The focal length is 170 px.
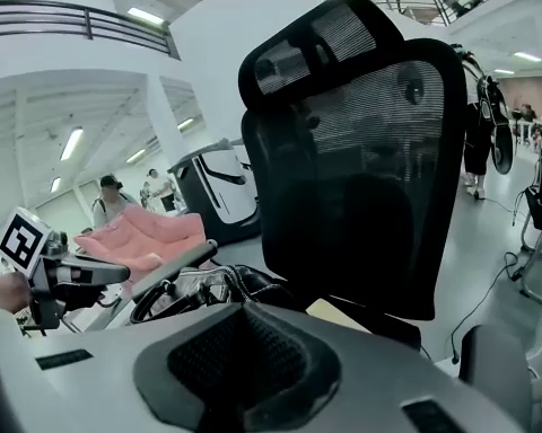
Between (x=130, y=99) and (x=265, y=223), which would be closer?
(x=265, y=223)

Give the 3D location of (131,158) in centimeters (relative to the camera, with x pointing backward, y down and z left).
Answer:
(-418.9, -190.1, 435.5)

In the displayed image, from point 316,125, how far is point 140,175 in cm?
603.6

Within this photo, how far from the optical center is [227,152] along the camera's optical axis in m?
1.59

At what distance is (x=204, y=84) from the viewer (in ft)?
6.86

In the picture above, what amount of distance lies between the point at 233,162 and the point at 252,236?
804 mm

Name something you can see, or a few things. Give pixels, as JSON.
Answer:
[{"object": "bag", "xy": [210, 291]}]

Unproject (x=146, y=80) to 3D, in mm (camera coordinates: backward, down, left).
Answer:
(-1465, -1757, 1502)

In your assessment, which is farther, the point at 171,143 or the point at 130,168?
the point at 130,168

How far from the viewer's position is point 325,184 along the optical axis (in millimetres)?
359

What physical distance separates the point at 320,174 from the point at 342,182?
0.168 ft

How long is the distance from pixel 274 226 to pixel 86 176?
649.2 cm

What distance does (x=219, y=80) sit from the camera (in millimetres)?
2017

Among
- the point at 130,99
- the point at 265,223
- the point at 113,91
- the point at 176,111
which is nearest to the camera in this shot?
the point at 265,223

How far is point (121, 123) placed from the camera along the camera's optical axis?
91.22 inches

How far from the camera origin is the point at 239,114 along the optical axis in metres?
2.16

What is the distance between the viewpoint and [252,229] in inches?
70.37

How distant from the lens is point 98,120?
6.066 ft
